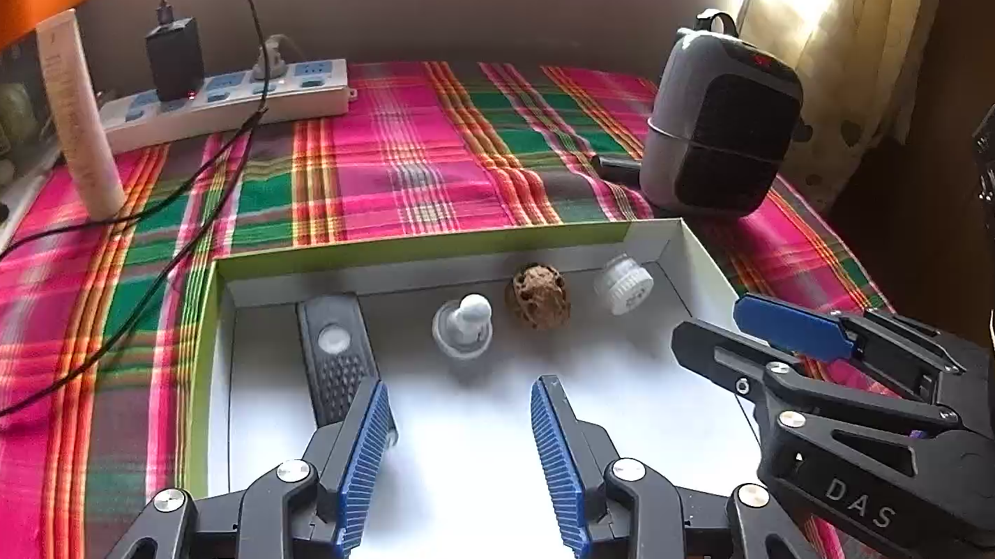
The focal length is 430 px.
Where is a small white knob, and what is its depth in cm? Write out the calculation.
Pixel: (463, 328)
Opposite edges: (431, 327), (492, 327)
Apparent size = 492 - 431 = 61 px
Physical size ~ 2.5 cm
Depth = focal length * physical size / apparent size = 430 * 2.5 / 61 = 17.6 cm
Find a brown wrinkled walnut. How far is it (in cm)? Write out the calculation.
Pixel: (537, 295)
Opposite edges: (513, 275), (568, 318)
Apparent size = sqrt((568 - 513)**2 + (318 - 275)**2) = 70 px
Physical size ~ 3.1 cm
Depth = focal length * physical size / apparent size = 430 * 3.1 / 70 = 19.0 cm
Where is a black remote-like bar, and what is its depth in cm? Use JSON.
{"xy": [337, 356], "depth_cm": 15.4}
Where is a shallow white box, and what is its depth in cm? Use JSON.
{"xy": [431, 251], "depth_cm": 19.1}
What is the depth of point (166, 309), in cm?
18.3
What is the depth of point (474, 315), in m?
0.17
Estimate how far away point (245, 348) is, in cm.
17.3
